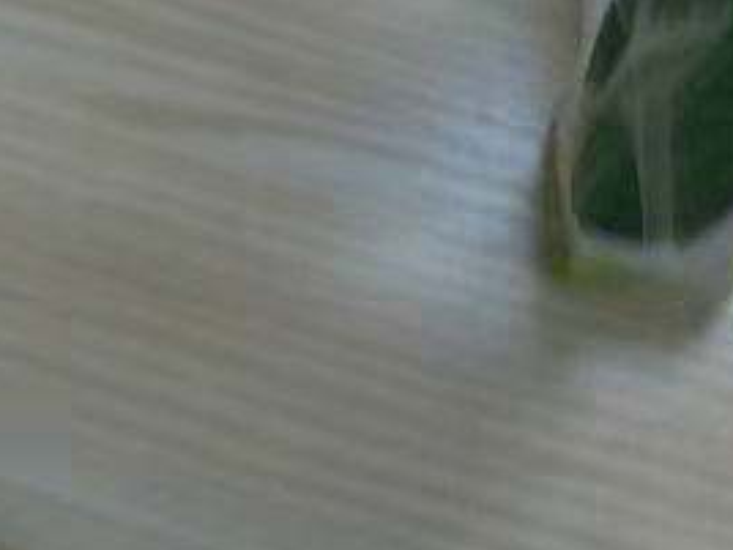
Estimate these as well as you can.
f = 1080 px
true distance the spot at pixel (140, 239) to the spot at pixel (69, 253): 14 millimetres.
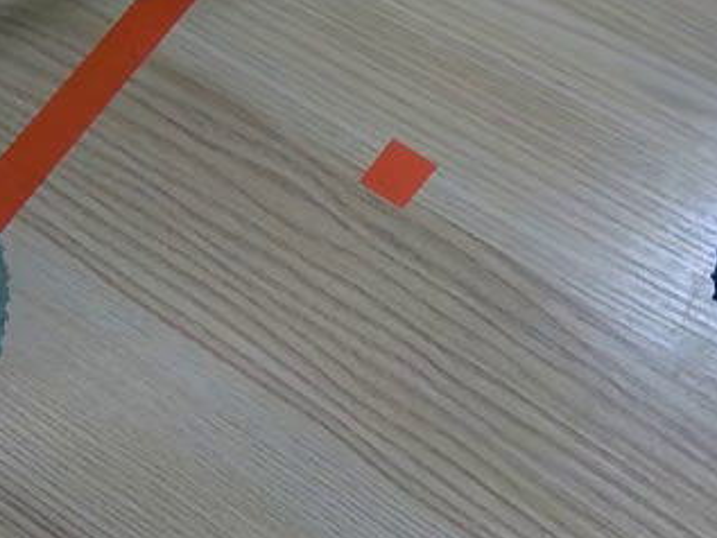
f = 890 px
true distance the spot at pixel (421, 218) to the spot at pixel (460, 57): 65 millimetres.
